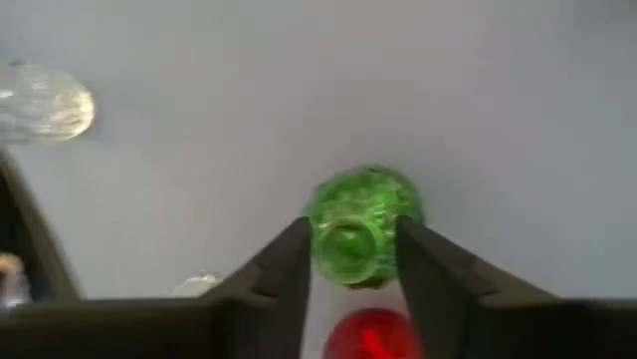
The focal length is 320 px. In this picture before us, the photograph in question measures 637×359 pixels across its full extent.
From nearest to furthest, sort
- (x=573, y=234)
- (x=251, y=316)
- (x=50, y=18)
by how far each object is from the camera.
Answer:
(x=251, y=316), (x=573, y=234), (x=50, y=18)

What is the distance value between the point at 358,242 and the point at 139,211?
0.206 m

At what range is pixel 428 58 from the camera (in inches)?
7.55

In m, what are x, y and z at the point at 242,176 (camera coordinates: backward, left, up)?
(-0.229, 0.053, 0.003)

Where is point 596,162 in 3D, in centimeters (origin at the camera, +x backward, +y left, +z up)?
(-17.3, -15.1, 1.0)

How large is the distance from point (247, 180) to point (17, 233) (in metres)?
0.237

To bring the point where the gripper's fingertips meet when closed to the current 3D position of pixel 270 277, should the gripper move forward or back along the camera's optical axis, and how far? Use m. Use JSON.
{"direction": "back", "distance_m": 0.043}

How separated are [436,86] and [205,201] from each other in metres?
0.175

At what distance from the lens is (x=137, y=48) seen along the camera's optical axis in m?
0.245

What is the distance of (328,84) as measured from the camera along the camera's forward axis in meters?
0.209

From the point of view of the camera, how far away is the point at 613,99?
0.169 metres

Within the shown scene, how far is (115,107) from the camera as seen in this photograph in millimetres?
255

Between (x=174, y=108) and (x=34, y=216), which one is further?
(x=34, y=216)

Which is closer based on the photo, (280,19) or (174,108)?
(280,19)

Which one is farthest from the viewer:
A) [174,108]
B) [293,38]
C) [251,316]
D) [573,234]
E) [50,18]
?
[50,18]

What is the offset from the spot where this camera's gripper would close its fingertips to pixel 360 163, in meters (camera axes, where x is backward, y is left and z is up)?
(-0.098, -0.017, 0.030)

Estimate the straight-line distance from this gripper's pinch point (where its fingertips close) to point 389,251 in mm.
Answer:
20

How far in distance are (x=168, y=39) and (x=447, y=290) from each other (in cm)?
25.2

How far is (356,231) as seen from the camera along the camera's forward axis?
122 millimetres

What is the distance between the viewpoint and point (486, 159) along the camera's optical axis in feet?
0.615

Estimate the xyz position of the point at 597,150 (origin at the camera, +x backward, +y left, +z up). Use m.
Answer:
(-0.173, -0.151, 0.016)

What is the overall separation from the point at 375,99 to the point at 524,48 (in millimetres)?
85

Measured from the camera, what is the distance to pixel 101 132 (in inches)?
10.24

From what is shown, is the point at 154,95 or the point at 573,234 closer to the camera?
the point at 573,234

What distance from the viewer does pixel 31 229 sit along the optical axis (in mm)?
288

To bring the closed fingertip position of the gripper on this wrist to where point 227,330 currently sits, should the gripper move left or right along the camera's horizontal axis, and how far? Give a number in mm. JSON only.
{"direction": "left", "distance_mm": 21}

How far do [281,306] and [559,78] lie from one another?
0.643ft
